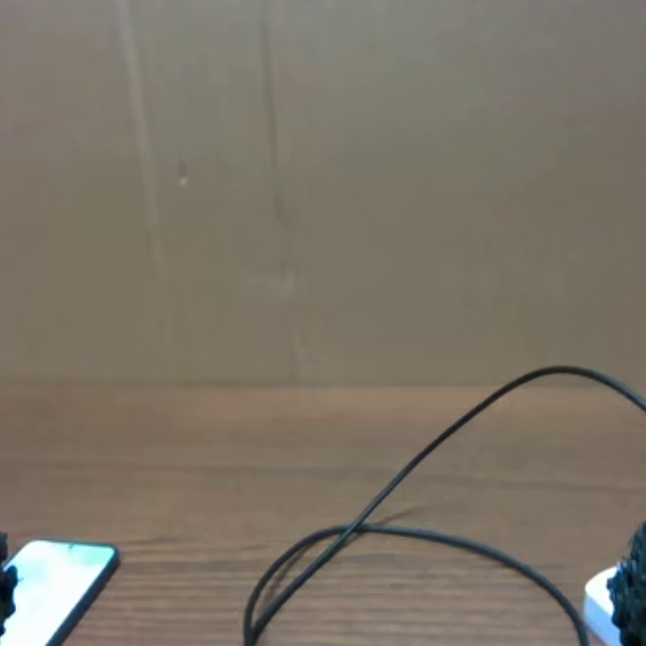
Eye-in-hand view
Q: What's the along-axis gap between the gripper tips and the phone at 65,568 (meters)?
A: 0.240 m
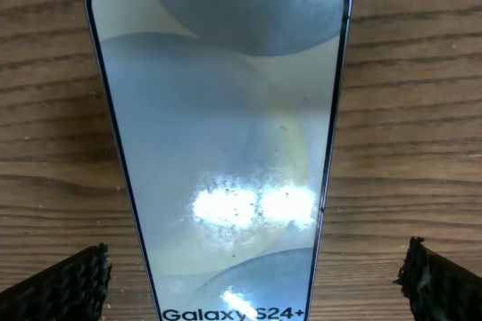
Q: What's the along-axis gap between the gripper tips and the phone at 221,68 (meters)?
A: 0.021 m
